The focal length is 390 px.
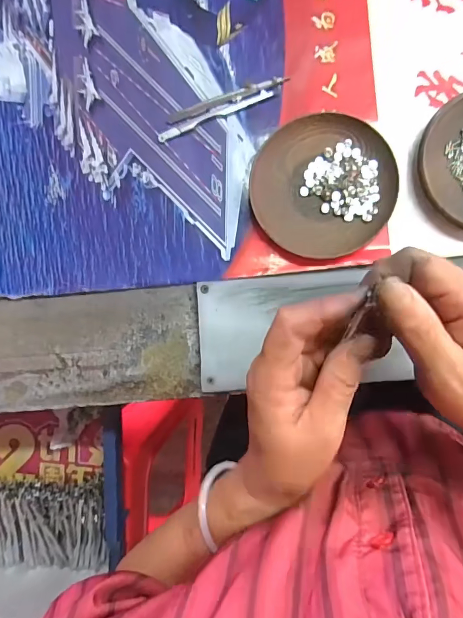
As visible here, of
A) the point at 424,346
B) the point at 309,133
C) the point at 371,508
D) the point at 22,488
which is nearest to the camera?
the point at 424,346

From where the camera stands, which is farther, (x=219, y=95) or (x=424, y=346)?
(x=219, y=95)

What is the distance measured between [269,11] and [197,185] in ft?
0.524

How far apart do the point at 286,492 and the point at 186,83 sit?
33.2cm

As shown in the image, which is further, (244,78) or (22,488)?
(22,488)

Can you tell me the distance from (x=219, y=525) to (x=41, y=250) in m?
0.273

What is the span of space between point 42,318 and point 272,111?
27.2cm

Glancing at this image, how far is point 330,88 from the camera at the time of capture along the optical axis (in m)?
0.333

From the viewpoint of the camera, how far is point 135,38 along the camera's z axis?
34.4 centimetres

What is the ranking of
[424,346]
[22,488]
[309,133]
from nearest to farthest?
[424,346], [309,133], [22,488]

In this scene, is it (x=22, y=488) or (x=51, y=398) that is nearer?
(x=51, y=398)

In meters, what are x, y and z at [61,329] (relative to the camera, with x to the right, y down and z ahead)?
(-0.153, 0.018, 0.351)

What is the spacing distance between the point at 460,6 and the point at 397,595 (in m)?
0.422

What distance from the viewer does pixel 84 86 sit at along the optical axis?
34.8 cm

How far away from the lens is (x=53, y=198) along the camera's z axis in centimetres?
35.2

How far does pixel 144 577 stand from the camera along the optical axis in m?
0.274

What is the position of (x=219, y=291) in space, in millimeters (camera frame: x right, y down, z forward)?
(-10, -14, 333)

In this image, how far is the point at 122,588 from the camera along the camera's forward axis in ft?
0.866

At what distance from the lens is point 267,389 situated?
0.706 ft

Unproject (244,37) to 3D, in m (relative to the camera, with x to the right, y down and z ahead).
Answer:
(0.011, -0.235, 0.338)

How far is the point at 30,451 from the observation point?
53.7 cm

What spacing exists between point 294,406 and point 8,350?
0.905 ft

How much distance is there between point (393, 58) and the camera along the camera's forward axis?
329 millimetres
